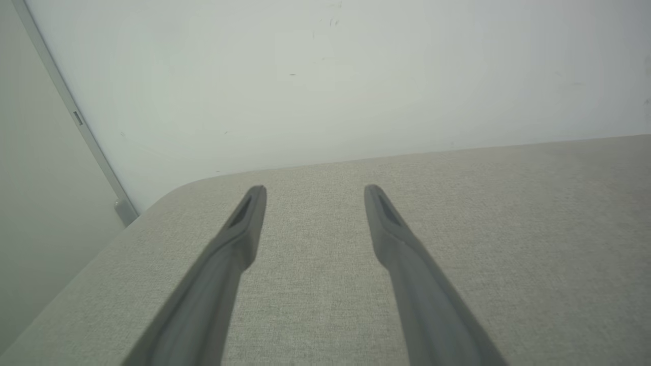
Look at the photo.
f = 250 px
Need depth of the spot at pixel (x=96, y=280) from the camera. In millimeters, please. 306
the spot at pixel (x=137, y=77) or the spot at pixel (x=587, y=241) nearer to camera spot at pixel (x=587, y=241)
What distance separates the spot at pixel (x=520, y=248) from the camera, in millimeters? 242
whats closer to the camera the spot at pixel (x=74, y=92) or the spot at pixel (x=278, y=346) spot at pixel (x=278, y=346)
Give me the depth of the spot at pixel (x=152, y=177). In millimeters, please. 766
